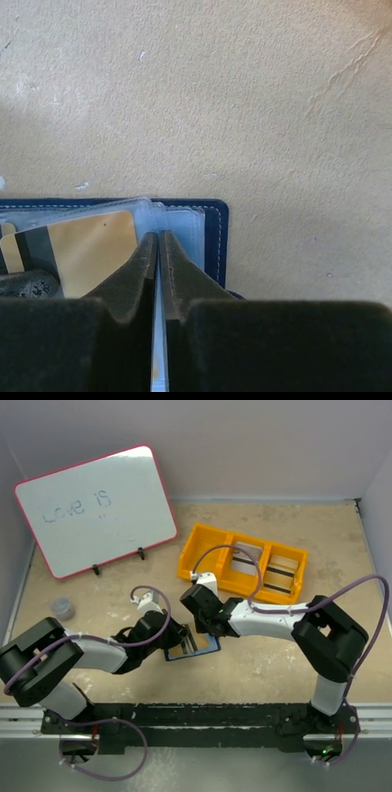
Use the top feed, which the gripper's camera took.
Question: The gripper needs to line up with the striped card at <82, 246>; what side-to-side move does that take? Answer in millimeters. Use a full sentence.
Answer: Seen from the wrist camera, the striped card at <82, 246> is offset from the fingertips by 32 millimeters left.

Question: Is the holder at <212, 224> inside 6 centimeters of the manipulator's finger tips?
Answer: yes

